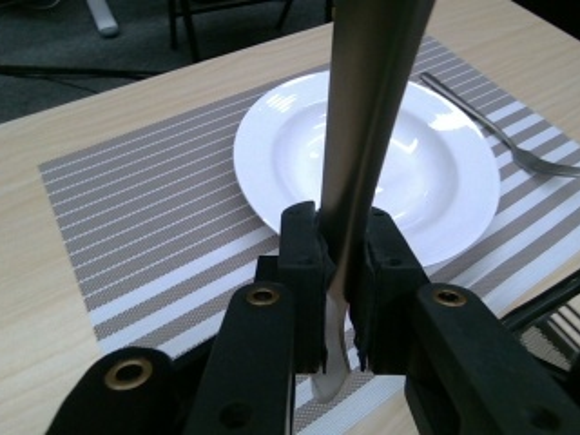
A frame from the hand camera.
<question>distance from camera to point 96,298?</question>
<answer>~26.9 cm</answer>
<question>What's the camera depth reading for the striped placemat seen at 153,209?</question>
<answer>~31.2 cm</answer>
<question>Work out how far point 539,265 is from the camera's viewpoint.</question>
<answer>~30.0 cm</answer>
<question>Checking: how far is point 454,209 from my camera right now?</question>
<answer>~29.2 cm</answer>
